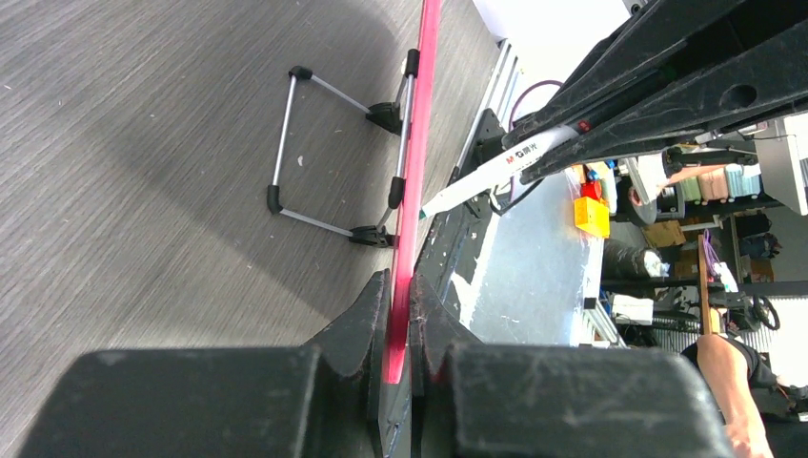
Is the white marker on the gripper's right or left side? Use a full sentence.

From the hand's current position, the white marker is to the right.

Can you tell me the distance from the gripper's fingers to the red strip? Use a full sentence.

The gap from the gripper tips to the red strip is around 20 millimeters.

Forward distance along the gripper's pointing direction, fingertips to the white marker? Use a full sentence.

The approach-axis offset between the TCP and the white marker is 51 millimeters.

